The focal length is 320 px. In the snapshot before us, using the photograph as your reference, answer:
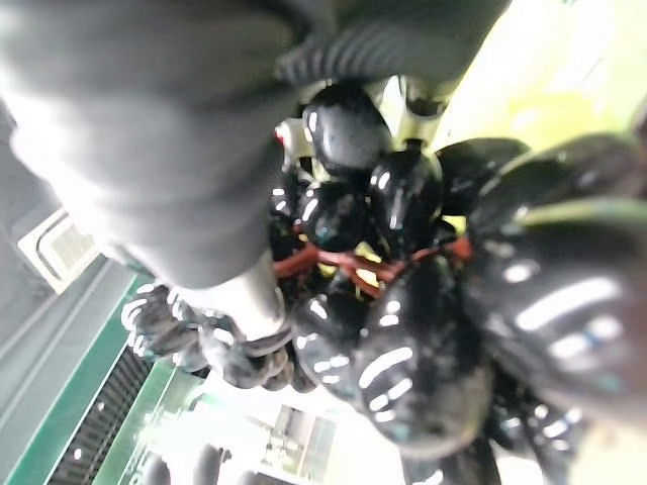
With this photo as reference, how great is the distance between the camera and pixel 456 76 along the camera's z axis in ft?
0.220

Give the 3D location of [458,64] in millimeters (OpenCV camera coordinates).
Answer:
(30, -38, 63)

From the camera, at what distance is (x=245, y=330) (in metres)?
0.087

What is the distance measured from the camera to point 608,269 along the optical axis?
0.042m

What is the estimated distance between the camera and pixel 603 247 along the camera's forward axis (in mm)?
43

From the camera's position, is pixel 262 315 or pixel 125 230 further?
pixel 262 315

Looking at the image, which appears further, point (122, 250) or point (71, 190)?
point (122, 250)

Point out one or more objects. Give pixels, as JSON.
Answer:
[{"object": "black grapes", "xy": [404, 284]}]

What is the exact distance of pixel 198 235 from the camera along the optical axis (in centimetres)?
5.9

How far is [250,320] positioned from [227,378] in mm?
31

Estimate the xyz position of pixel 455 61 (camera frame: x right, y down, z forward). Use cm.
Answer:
(2.9, -3.8, 6.2)

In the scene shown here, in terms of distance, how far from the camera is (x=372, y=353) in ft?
0.207

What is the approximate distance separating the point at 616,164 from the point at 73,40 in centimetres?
7.4

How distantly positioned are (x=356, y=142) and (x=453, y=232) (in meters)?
0.034

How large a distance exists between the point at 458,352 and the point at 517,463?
33mm

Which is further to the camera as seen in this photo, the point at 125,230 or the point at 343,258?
the point at 343,258

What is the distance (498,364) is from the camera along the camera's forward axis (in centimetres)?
6.0

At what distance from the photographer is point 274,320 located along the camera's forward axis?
0.284ft
